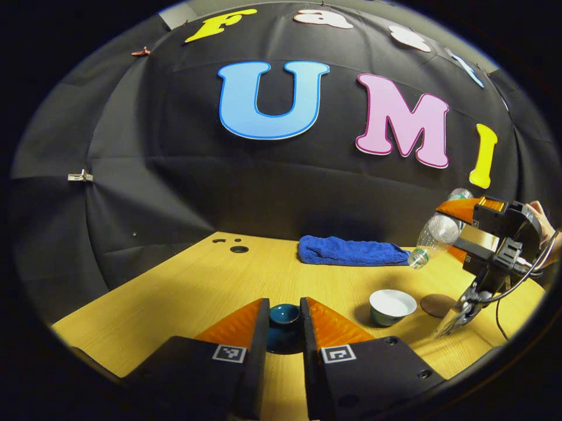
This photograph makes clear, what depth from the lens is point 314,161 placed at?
504 millimetres

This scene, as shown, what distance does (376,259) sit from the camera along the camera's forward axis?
0.455m

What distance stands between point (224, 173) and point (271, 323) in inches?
20.14

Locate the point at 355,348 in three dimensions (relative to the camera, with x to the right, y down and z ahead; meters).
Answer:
(0.035, 0.073, 0.059)

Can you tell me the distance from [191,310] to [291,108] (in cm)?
56.6

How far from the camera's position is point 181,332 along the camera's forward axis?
0.173 metres

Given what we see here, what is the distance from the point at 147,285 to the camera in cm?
26.4

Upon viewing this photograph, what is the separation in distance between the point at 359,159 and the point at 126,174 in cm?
76.6

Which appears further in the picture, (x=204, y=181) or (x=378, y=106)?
(x=204, y=181)

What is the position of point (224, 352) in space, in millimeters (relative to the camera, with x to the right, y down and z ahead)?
(-26, 73, 58)

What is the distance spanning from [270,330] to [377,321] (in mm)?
203

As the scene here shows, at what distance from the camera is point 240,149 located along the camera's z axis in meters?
0.505

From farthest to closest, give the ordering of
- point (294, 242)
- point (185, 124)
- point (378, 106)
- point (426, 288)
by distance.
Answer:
point (294, 242)
point (185, 124)
point (378, 106)
point (426, 288)

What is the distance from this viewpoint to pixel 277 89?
0.429m

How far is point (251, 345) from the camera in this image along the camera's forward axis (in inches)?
2.82

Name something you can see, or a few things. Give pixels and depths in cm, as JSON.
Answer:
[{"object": "counter", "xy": [187, 292], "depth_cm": 27.6}, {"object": "teacup", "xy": [392, 306], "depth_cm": 21.8}]

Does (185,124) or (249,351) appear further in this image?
(185,124)

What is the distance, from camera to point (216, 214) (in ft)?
2.040
